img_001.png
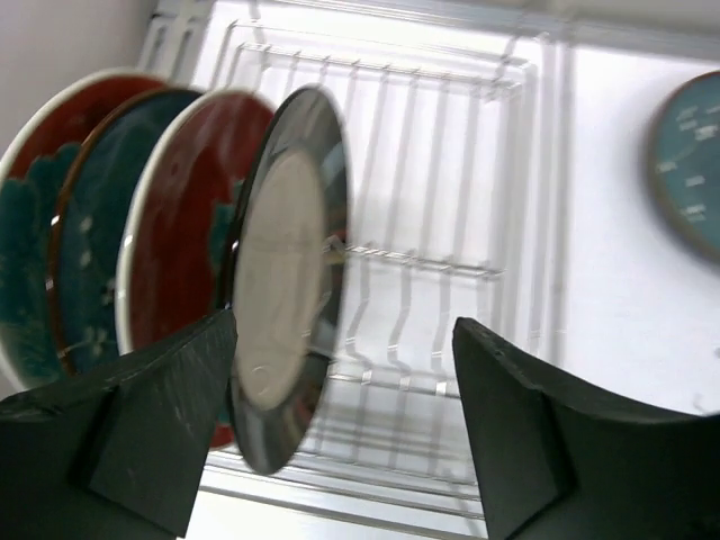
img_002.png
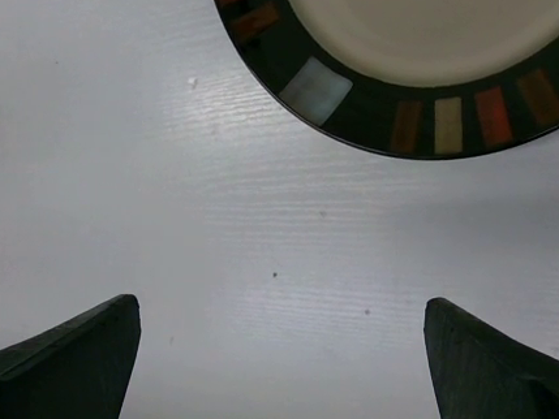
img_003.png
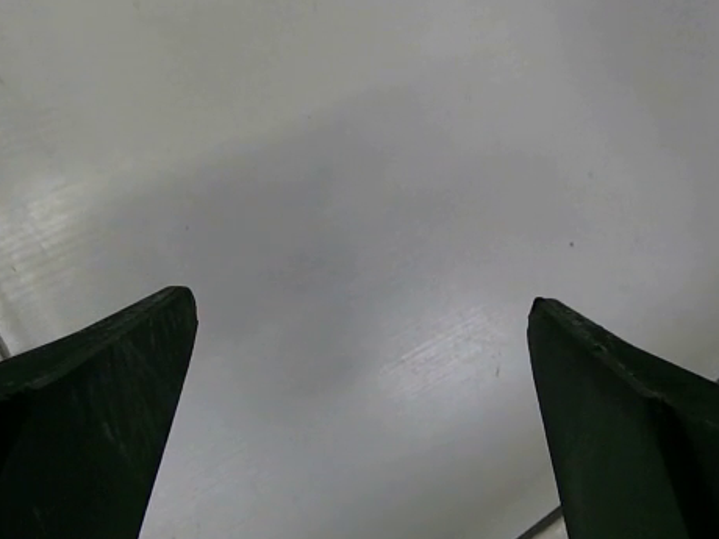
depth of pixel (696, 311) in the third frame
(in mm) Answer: 461
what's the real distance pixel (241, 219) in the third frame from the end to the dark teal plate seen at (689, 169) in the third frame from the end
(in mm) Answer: 438
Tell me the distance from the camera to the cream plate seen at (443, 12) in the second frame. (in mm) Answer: 235
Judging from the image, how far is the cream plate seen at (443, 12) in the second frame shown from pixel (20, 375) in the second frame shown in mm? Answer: 224
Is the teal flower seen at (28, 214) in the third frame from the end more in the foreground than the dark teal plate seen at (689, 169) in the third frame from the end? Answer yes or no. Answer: yes
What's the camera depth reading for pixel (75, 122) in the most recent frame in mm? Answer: 301
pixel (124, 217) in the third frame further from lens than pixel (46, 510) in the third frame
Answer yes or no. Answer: yes
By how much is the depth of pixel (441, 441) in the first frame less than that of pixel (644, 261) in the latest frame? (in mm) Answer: 73
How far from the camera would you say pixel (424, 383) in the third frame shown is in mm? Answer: 380
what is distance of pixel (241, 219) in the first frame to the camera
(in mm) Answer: 183
